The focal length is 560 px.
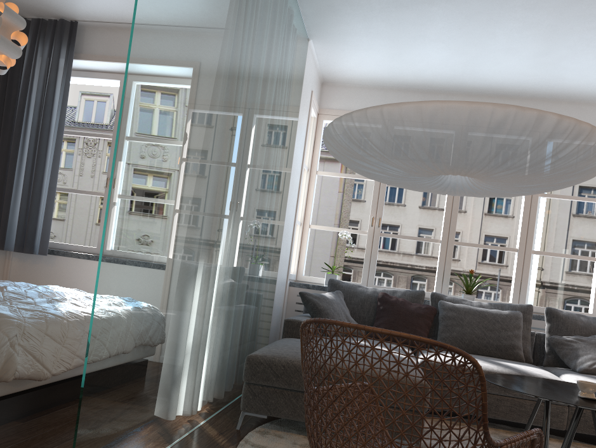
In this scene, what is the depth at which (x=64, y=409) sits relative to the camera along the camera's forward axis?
9.30 feet

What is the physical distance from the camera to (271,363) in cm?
289

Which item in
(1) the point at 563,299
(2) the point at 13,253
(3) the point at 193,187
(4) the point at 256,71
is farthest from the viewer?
(1) the point at 563,299

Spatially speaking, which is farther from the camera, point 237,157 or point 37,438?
point 237,157

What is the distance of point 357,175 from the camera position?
18.0ft

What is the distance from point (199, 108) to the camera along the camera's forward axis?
2.41 m

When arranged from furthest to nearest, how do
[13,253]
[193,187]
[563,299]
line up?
[563,299] → [13,253] → [193,187]

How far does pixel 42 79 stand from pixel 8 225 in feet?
4.22

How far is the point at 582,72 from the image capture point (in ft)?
15.3

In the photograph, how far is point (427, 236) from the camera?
5950 cm

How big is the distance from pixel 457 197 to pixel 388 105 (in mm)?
3017

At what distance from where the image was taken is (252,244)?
3597 millimetres

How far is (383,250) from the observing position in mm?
61319

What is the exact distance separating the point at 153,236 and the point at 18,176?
3384 mm

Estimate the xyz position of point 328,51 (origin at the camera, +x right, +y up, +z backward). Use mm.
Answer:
(258, 1456, -4911)

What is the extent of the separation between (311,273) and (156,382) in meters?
61.0

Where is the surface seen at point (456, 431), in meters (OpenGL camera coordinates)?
(1.00, -1.31, -3.48)

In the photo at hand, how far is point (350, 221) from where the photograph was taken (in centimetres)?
6339

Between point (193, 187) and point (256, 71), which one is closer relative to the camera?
point (193, 187)

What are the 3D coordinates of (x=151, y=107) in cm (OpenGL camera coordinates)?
(-50, 40, -196)

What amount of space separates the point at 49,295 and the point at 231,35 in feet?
5.60

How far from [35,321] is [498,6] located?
3.40 m

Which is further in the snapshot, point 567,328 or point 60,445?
point 567,328
